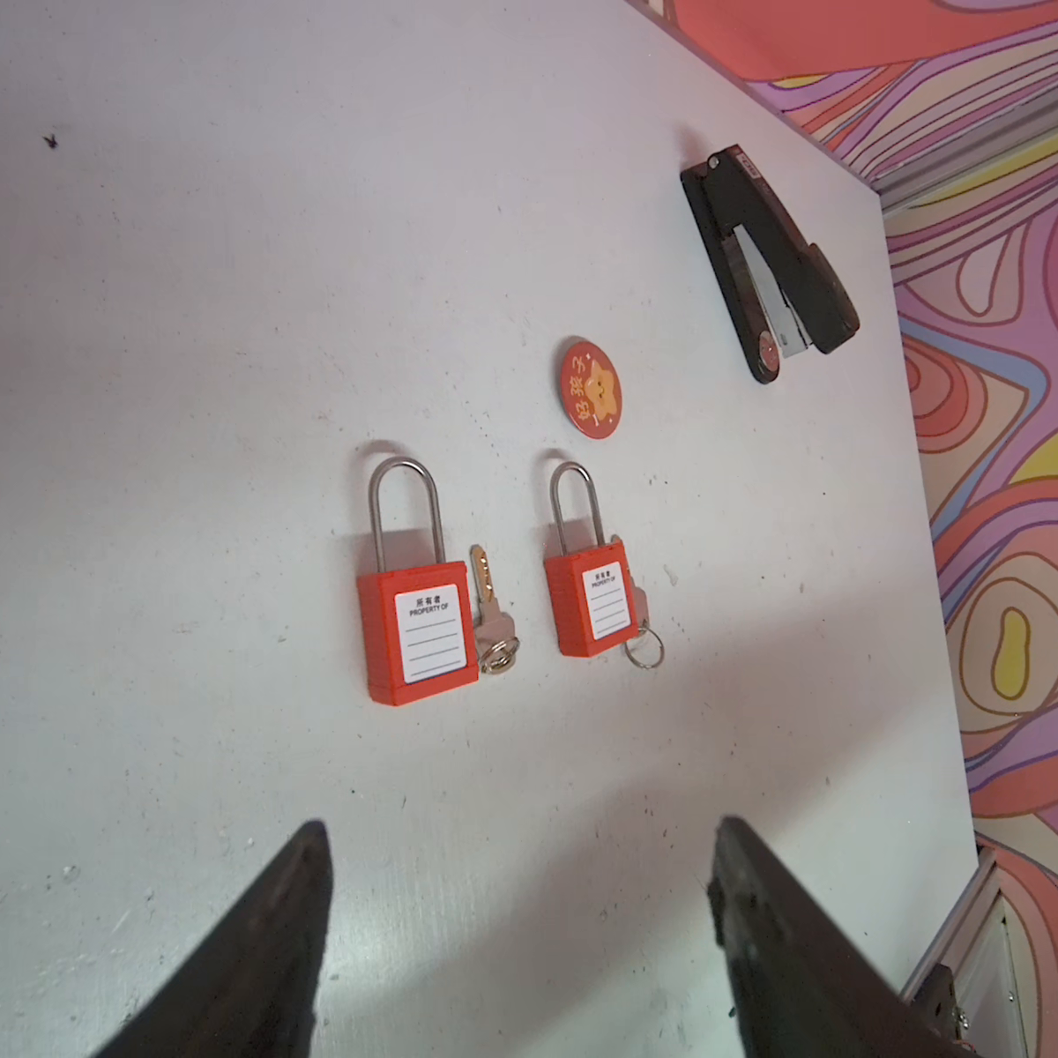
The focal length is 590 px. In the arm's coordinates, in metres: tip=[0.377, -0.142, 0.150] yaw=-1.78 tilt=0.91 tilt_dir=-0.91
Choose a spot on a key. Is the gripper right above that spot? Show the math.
Key: at (496, 629)
Where the gripper would land: (253, 748)
Offset right in the image ≈ 0.100 m
Offset up in the image ≈ 0.036 m
Image right, in the arm's axes = (cos(yaw), sin(yaw)) = (cos(-1.78), sin(-1.78)) = (-0.208, -0.978)
Image up, in the arm's axes = (-sin(yaw), cos(yaw)) = (0.978, -0.208)
Move = offset right * image right + offset up * image up = 0.100 * (-0.208, -0.978) + 0.036 * (0.978, -0.208) = (0.014, -0.105) m
New position = tip + move = (0.377, -0.142) + (0.014, -0.105) = (0.391, -0.247) m
Distance to move = sqrt(0.014^2 + (-0.105)^2) = 0.106 m
Lined up (within 0.02 m)? 0.106 >= 0.02, so no
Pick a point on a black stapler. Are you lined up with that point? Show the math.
Black stapler: at (785, 295)
Where the gripper would land: (253, 748)
Offset right in the image ≈ 0.320 m
Offset up in the image ≈ 0.251 m
Image right, in the arm's axes = (cos(yaw), sin(yaw)) = (cos(-1.78), sin(-1.78)) = (-0.208, -0.978)
Image up, in the arm's axes = (-sin(yaw), cos(yaw)) = (0.978, -0.208)
Move = offset right * image right + offset up * image up = 0.320 * (-0.208, -0.978) + 0.251 * (0.978, -0.208) = (0.179, -0.365) m
New position = tip + move = (0.377, -0.142) + (0.179, -0.365) = (0.556, -0.507) m
Distance to move = sqrt(0.179^2 + (-0.365)^2) = 0.407 m
Lined up (within 0.02 m)? 0.407 >= 0.02, so no
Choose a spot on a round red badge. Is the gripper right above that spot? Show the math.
Round red badge: at (591, 391)
Where the gripper would land: (253, 748)
Offset right in the image ≈ 0.157 m
Offset up in the image ≈ 0.155 m
Image right, in the arm's axes = (cos(yaw), sin(yaw)) = (cos(-1.78), sin(-1.78)) = (-0.208, -0.978)
Image up, in the arm's axes = (-sin(yaw), cos(yaw)) = (0.978, -0.208)
Move = offset right * image right + offset up * image up = 0.157 * (-0.208, -0.978) + 0.155 * (0.978, -0.208) = (0.119, -0.186) m
New position = tip + move = (0.377, -0.142) + (0.119, -0.186) = (0.496, -0.328) m
Distance to move = sqrt(0.119^2 + (-0.186)^2) = 0.221 m
Lined up (within 0.02 m)? 0.221 >= 0.02, so no
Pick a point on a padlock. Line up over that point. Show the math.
Padlock: at (414, 604)
Where the gripper would land: (253, 748)
Offset right in the image ≈ 0.048 m
Offset up in the image ≈ 0.045 m
Image right, in the arm's axes = (cos(yaw), sin(yaw)) = (cos(-1.78), sin(-1.78)) = (-0.208, -0.978)
Image up, in the arm's axes = (-sin(yaw), cos(yaw)) = (0.978, -0.208)
Move = offset right * image right + offset up * image up = 0.048 * (-0.208, -0.978) + 0.045 * (0.978, -0.208) = (0.034, -0.056) m
New position = tip + move = (0.377, -0.142) + (0.034, -0.056) = (0.411, -0.198) m
Distance to move = sqrt(0.034^2 + (-0.056)^2) = 0.066 m
Lined up before the move (within 0.02 m)? 0.066 >= 0.02, so no
